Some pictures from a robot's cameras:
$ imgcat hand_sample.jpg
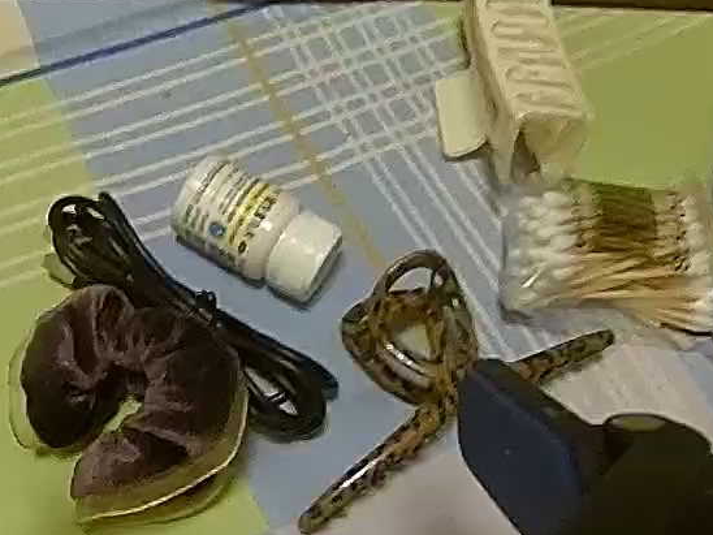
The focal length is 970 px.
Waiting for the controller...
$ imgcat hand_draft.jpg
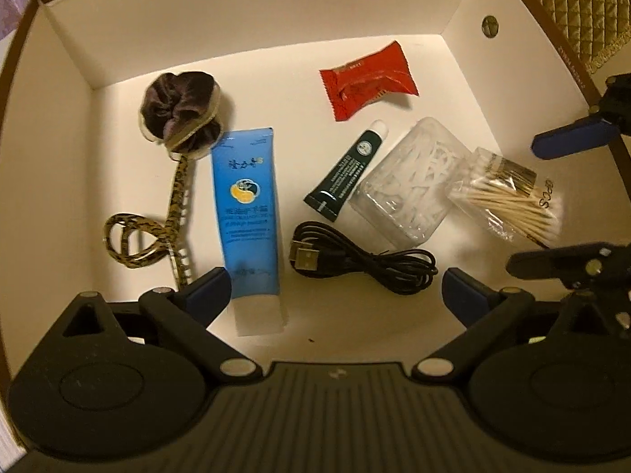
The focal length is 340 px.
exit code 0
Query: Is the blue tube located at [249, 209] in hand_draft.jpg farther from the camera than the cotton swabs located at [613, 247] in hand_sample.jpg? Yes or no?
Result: no
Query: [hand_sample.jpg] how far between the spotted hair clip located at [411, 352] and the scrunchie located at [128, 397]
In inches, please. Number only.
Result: 3.4
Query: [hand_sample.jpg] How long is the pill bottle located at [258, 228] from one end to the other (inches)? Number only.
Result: 1.9
